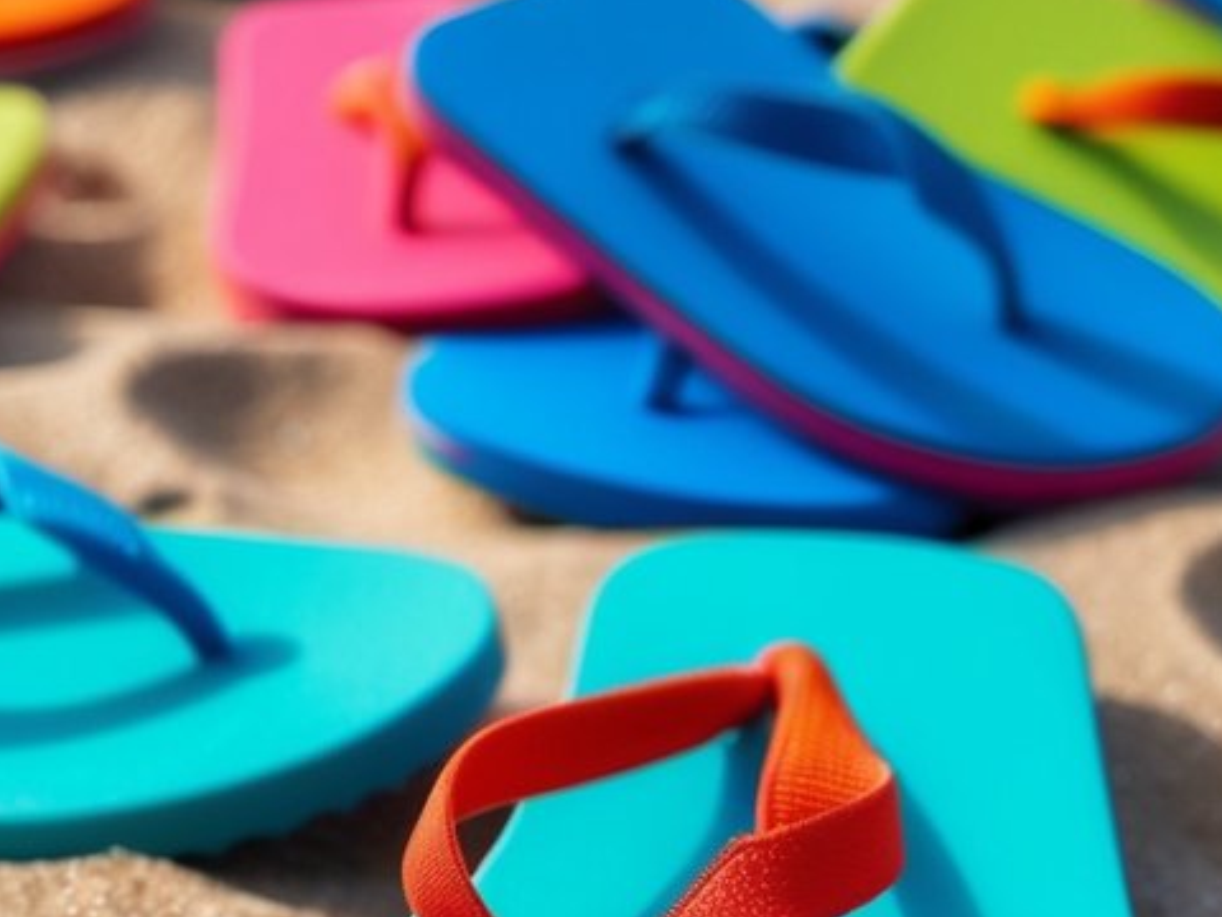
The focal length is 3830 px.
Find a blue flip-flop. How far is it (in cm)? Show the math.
Location: (831, 240)
Opposite edges: (441, 24), (1207, 457)
Apparent span = sqrt((1207 - 441)**2 + (457 - 24)**2) = 880 px
Actual span ~ 19.9 cm
Distance from the camera = focal length * actual span / apparent span = 3830 * 19.9 / 880 = 86.6 cm
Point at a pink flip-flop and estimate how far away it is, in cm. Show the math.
Location: (360, 174)
Opposite edges: (243, 11), (469, 319)
Apparent span = sqrt((469 - 243)**2 + (319 - 11)**2) = 382 px
Actual span ~ 9.4 cm
Distance from the camera = focal length * actual span / apparent span = 3830 * 9.4 / 382 = 94.2 cm
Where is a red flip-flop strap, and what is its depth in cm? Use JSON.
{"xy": [737, 885], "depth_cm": 64.2}
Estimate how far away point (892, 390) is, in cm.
83.7
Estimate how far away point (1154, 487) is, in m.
0.85
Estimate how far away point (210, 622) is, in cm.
74.2
